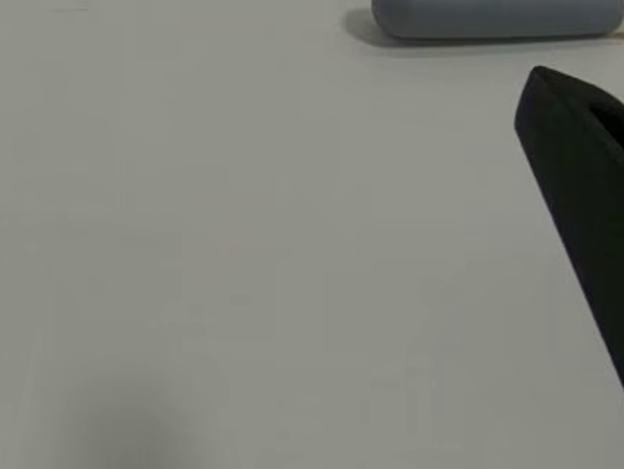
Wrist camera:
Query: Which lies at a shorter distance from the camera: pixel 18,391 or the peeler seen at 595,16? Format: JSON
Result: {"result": "pixel 18,391"}
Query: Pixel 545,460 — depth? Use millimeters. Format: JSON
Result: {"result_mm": 233}
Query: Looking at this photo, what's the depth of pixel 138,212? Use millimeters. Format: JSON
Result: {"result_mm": 266}
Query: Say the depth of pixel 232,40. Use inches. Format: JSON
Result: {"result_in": 13.0}
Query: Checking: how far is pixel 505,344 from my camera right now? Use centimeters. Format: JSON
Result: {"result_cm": 25.5}
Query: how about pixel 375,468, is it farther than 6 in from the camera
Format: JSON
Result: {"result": true}
